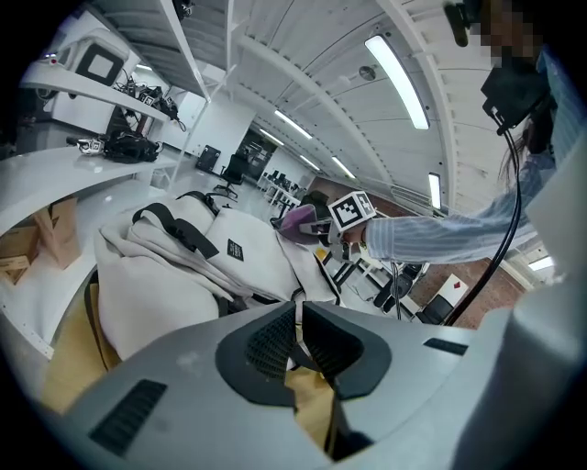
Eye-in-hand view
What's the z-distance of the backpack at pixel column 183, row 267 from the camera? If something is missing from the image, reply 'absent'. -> about 13 cm
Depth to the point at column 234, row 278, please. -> about 17 cm
